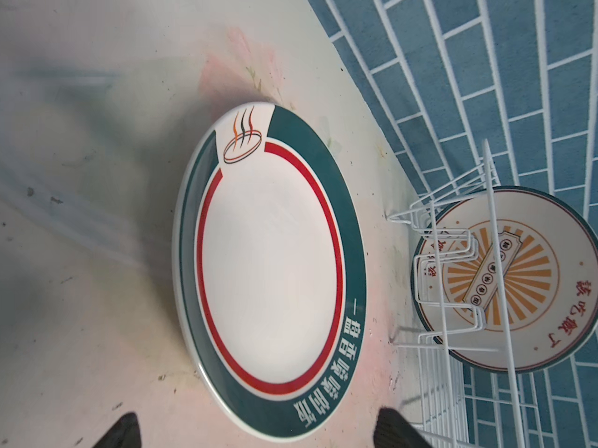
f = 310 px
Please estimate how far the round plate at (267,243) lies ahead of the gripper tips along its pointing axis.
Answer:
Approximately 5.3 in.
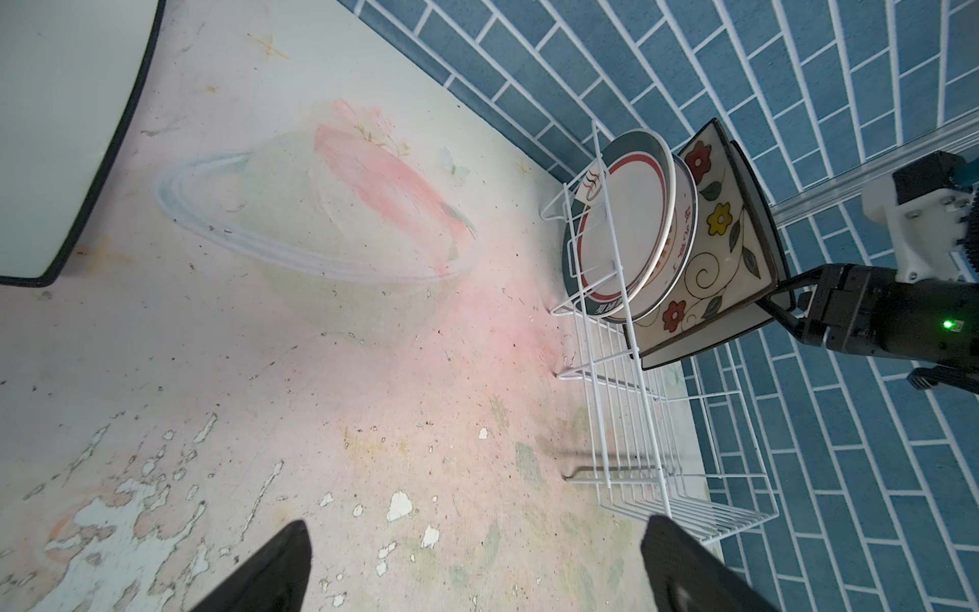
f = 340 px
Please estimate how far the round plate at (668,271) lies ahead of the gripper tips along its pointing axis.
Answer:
Approximately 11.0 in.
